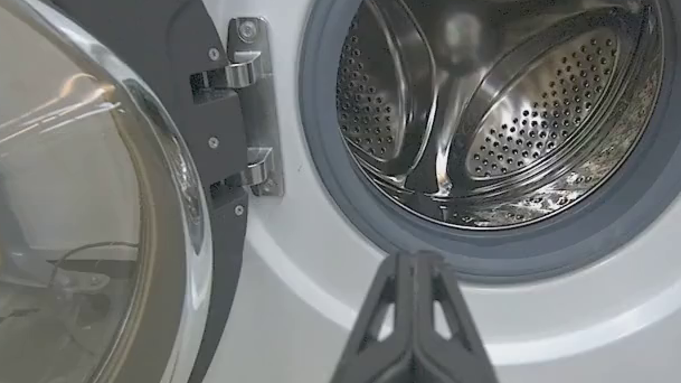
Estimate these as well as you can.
### dist pixel column 523, row 61 to the white washing machine at column 565, row 363? Answer in a sentence.
distance from pixel column 523, row 61 to the white washing machine at column 565, row 363 is roughly 45 centimetres

### How much distance separates the camera from the white washing machine at column 565, row 363? Answer in a sentence.
The distance between the lens and the white washing machine at column 565, row 363 is 50 centimetres.

### Depth of the washing machine door at column 163, row 48 from the viewer? Answer in a sentence.
The scene depth at the washing machine door at column 163, row 48 is 34 centimetres.

### Quick one: depth of pixel column 635, row 205? Answer in a sentence.
The camera sees pixel column 635, row 205 at a depth of 44 centimetres.

### Is pixel column 513, row 249 more distant from the camera than 20 centimetres? True or false?
true

### What depth does the camera see pixel column 559, row 337 at? Answer in a sentence.
The camera is separated from pixel column 559, row 337 by 50 centimetres.

### Quick sanity check: pixel column 660, row 214 more than 100 centimetres out from the camera? True or false?
false

